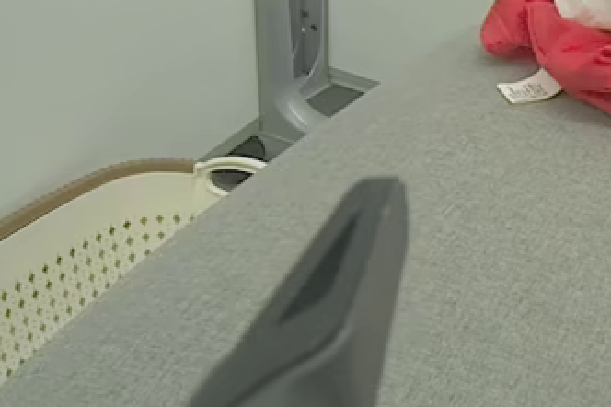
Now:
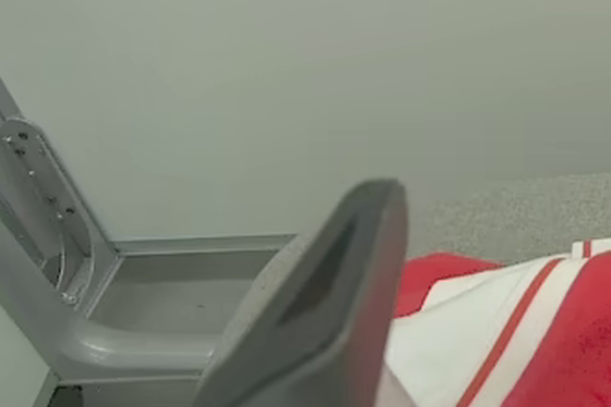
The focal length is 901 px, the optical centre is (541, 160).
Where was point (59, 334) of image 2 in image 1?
[280, 92]
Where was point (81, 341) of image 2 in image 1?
[291, 107]
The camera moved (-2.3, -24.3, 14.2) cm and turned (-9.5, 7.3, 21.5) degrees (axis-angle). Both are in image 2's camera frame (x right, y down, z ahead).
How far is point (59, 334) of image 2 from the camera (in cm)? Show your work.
Same point in image 1: (280, 92)
Lens distortion: small
Without the rotation = (280, 92) rotated by (9.5, -7.3, -21.5) degrees = (110, 66)
Disparity in y = 66 - 334 = -268 px
Pixels from centre = 66 - 160 = -94 px
Depth = (focal length * move down - pixels from centre * move ahead) / disparity = (901 * (-24.3) - (-94) * 14.2) / (-268) = (-21894.3 - (-1334.8)) / (-268) = -20559.5 / (-268) = 76.7 cm
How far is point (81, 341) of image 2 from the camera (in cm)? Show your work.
Same point in image 1: (291, 107)
Lens distortion: small
Without the rotation = (291, 107) rotated by (9.5, -7.3, -21.5) degrees = (129, 76)
Disparity in y = 76 - 341 = -265 px
Pixels from centre = 76 - 160 = -84 px
Depth = (focal length * move down - pixels from centre * move ahead) / disparity = (901 * (-24.3) - (-84) * 14.2) / (-265) = (-21894.3 - (-1192.8)) / (-265) = -20701.5 / (-265) = 78.1 cm
